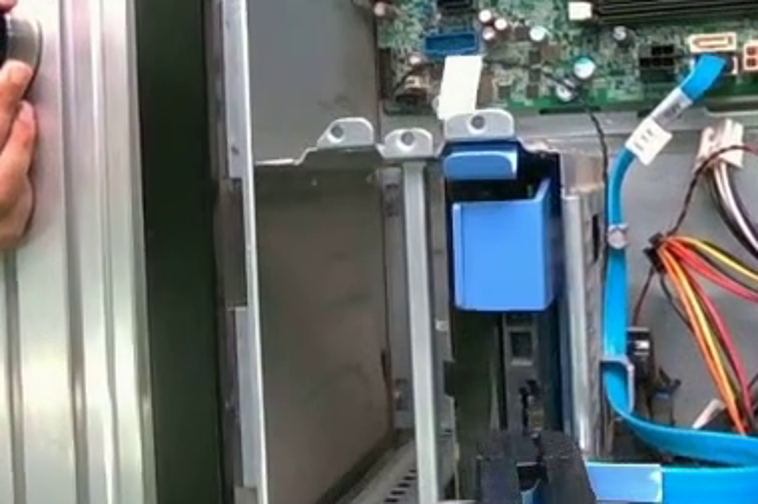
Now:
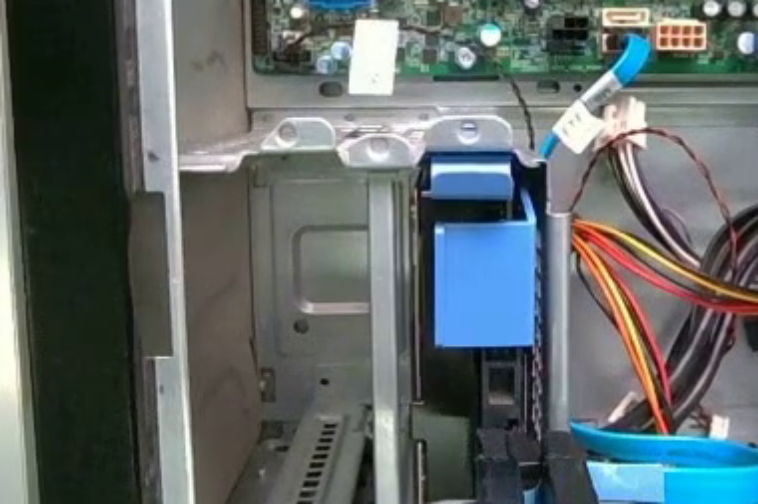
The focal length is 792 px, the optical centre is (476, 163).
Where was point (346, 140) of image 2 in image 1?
[385, 137]
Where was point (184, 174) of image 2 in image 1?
[261, 166]
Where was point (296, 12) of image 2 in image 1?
[414, 60]
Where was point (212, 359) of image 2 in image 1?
[332, 353]
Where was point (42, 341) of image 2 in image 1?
[155, 291]
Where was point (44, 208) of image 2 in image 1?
[158, 190]
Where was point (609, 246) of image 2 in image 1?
[690, 257]
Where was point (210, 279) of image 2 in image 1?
[335, 286]
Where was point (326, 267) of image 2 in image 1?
hidden
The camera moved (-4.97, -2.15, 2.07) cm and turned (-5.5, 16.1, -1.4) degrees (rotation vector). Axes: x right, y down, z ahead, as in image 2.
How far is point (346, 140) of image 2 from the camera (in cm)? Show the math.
Same point in image 1: (385, 137)
Lens distortion: small
Corrected for the turn = (385, 137) rotated by (5.5, -16.1, 1.4) degrees = (145, 50)
Shift in x = 145 - 346 = -201 px
Pixels from centre = 145 - 476 = -331 px
Depth = (focal length × move right - pixels from centre × move ahead) / shift = (792 × (-4.97) - (-331) × 2.07) / (-201) = (-3936.24 - (-685.17)) / (-201) = -3251.07 / (-201) = 16.2 cm
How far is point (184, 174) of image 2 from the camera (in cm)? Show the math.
Same point in image 1: (261, 166)
Lens distortion: small
Corrected for the turn = (261, 166) rotated by (5.5, -16.1, 1.4) degrees = (-6, 76)
Shift in x = -6 - 184 = -190 px
Pixels from centre = -6 - 476 = -482 px
Depth = (focal length × move right - pixels from centre × move ahead) / shift = (792 × (-4.97) - (-482) × 2.07) / (-190) = (-3936.24 - (-997.74)) / (-190) = -2938.5 / (-190) = 15.5 cm
